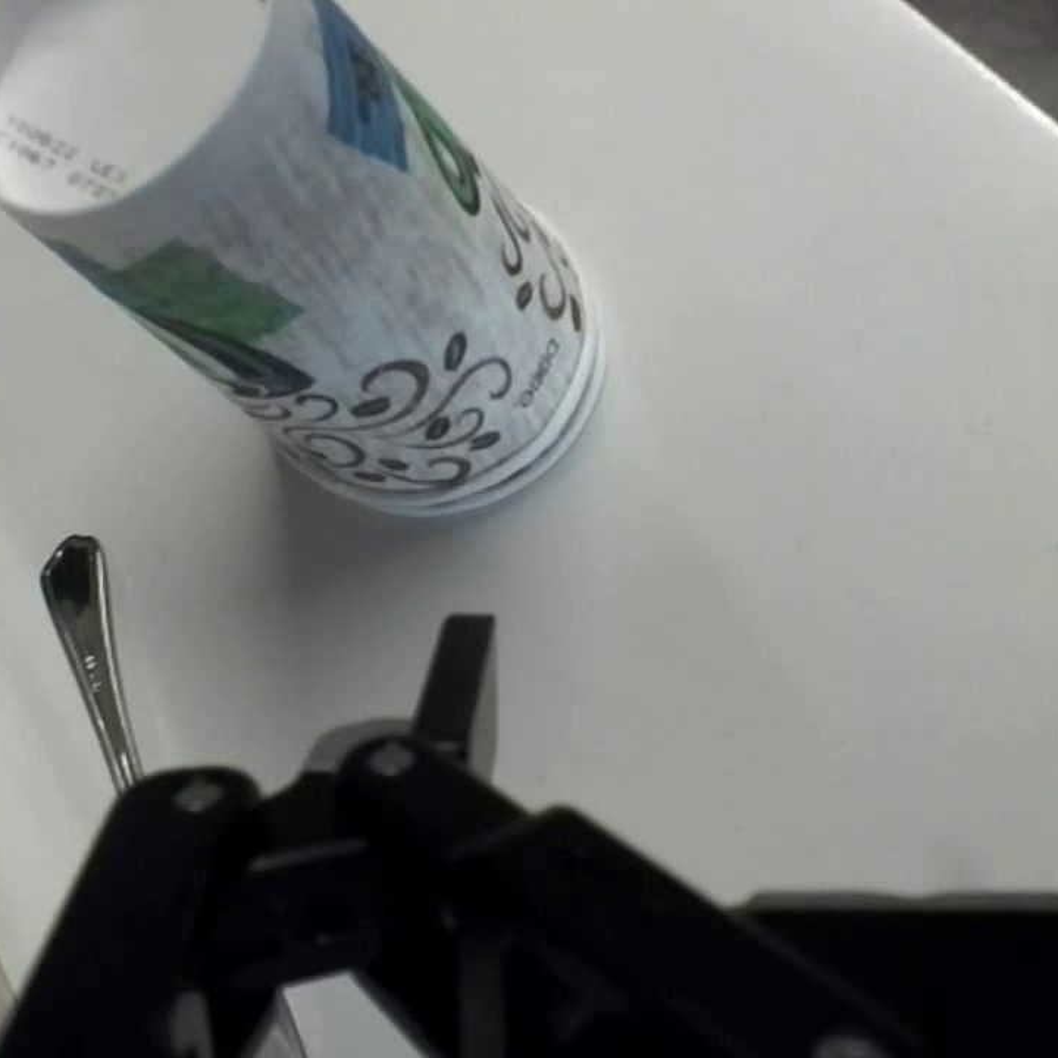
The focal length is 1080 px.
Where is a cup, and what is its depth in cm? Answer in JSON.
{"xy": [200, 137], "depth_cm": 15.5}
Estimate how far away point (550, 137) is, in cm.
28.3
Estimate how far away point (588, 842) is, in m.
0.094
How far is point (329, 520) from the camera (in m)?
0.274
